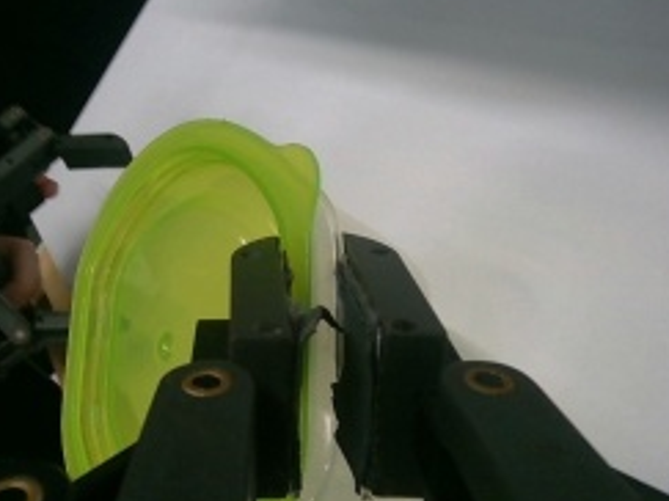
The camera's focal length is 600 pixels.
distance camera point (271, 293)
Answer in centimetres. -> Roughly 9.1 centimetres.
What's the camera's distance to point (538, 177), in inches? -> 7.8 inches from the camera.
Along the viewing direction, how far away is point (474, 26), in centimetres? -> Somewhere near 23.9 centimetres.
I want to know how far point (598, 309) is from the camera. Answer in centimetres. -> The camera is 17.2 centimetres from point (598, 309).
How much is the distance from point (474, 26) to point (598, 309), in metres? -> Best guess: 0.124 metres.
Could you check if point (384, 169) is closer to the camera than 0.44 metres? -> Yes
